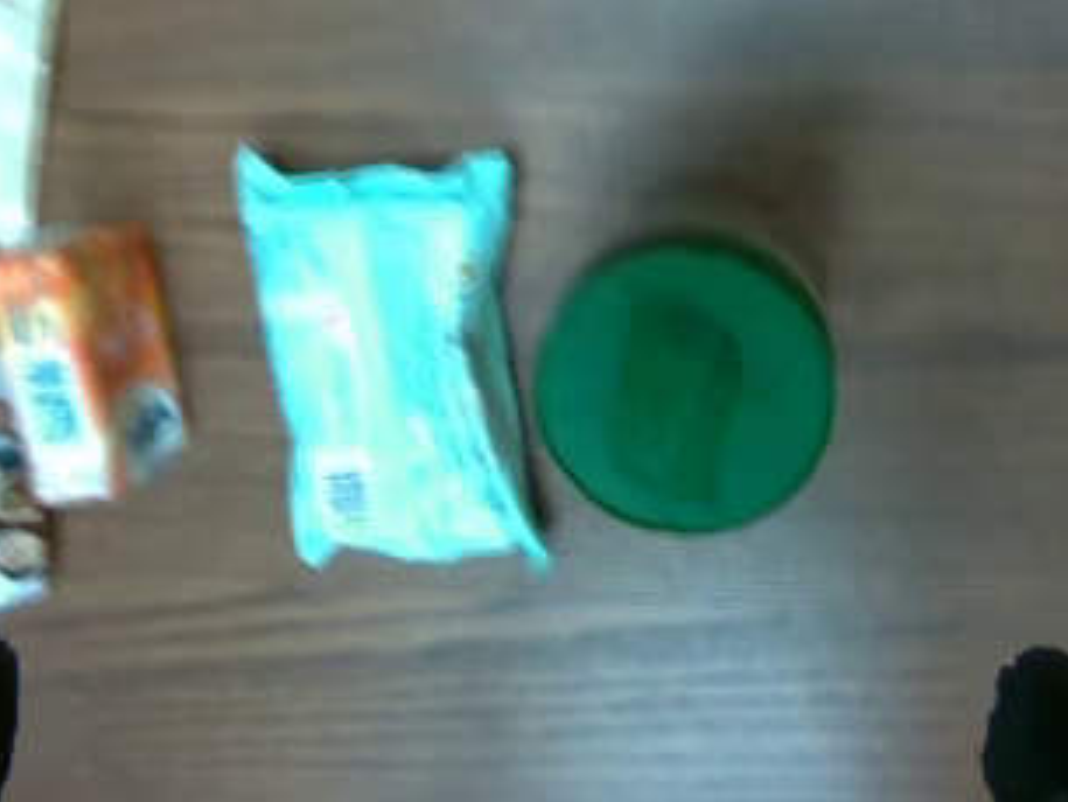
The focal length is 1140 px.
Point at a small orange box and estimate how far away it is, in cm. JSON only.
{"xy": [78, 320], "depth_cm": 31.5}
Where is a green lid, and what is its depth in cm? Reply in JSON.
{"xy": [684, 372], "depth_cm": 23.9}
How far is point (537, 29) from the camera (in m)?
0.31
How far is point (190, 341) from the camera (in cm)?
36.0
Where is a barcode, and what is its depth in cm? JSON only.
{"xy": [47, 383], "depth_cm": 31.4}
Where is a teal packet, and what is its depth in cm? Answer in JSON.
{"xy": [372, 239], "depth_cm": 31.0}
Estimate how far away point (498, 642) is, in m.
0.36
